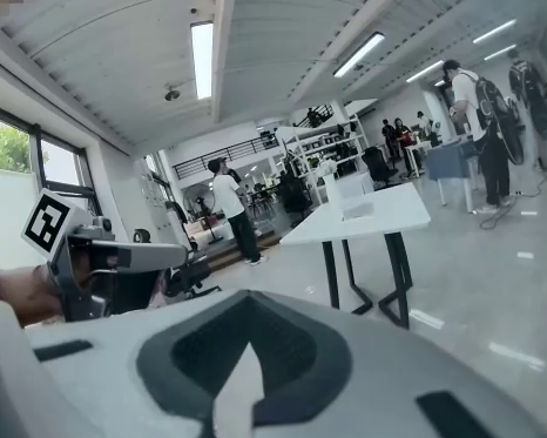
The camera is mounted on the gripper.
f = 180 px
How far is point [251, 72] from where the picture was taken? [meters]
Around 2.28 m
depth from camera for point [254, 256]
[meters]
Around 2.72 m
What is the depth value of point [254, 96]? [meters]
Around 3.08 m
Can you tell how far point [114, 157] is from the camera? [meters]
Around 2.03 m
